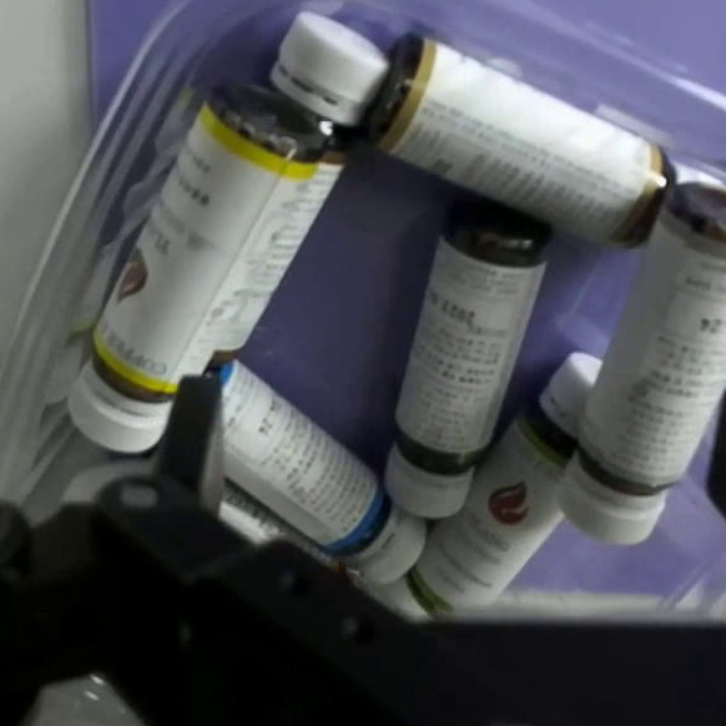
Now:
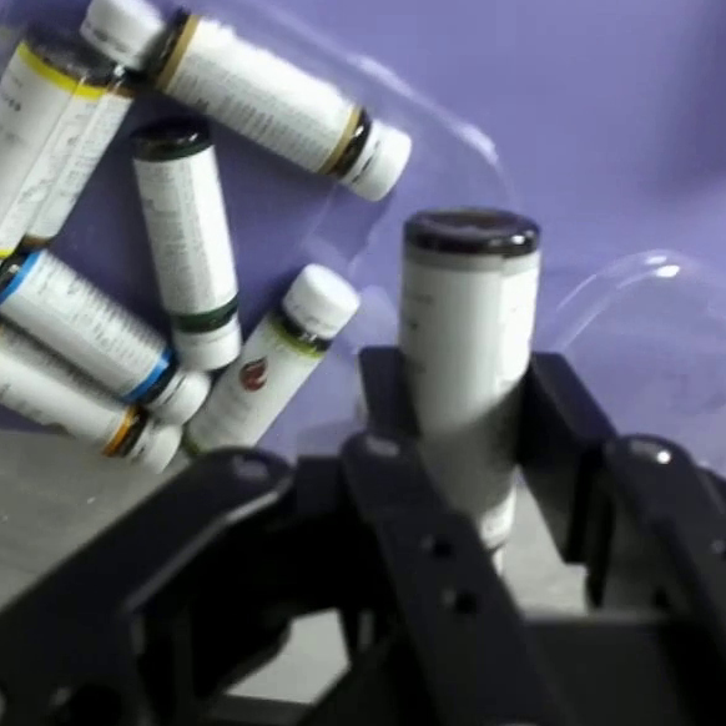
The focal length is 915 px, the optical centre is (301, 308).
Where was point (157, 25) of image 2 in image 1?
[379, 65]
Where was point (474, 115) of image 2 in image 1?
out of view
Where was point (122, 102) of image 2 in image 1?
[331, 171]
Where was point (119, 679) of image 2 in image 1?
on the gripper
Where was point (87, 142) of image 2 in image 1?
[288, 229]
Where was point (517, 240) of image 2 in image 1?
moved
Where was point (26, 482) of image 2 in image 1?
hidden
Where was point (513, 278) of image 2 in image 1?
moved
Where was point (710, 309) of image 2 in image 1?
out of view
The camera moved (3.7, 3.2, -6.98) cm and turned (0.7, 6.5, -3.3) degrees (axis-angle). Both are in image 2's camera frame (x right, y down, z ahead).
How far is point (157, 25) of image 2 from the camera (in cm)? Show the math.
Match in image 1: (379, 65)
Lens distortion: small
Without the rotation = (379, 65) rotated by (-0.7, -6.5, 3.3) degrees = (288, 80)
Parallax in x = 288 - 157 = 131 px
Pixels from centre = 288 - 301 = -13 px
Depth = (focal length * move right - pixels from centre * move ahead) / parallax = (915 * 3.7 - (-13) * (-6.98)) / 131 = (3385.5 - 90.74) / 131 = 3294.76 / 131 = 25.2 cm
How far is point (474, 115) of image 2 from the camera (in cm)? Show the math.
Match in image 1: out of view, so can't triangulate
Depth by eye: about 28.6 cm
